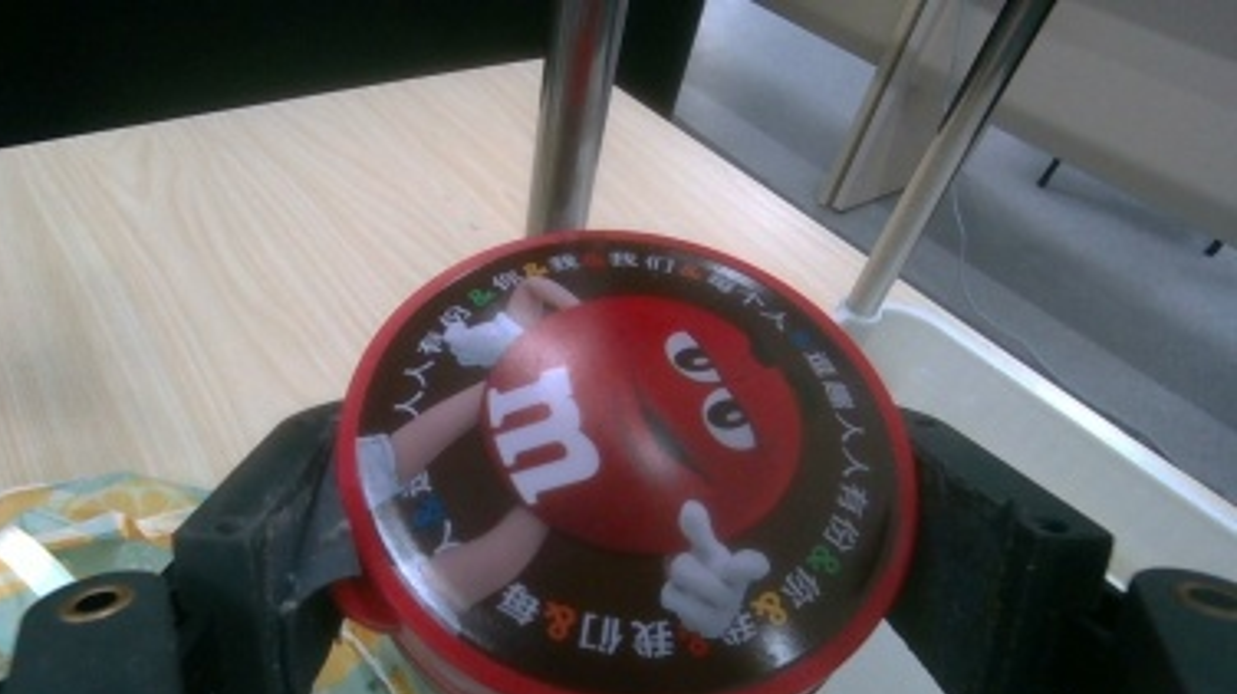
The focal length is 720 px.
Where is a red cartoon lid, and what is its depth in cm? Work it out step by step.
Pixel: (623, 455)
Opposite edges: (343, 495), (912, 495)
Size in the image = 912 - 343 = 569 px
Real size ~ 6.2 cm
Distance = focal length * real size / size in the image = 720 * 6.2 / 569 = 7.8 cm
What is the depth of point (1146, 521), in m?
0.24
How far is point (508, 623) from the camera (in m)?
0.07
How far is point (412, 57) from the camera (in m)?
0.84
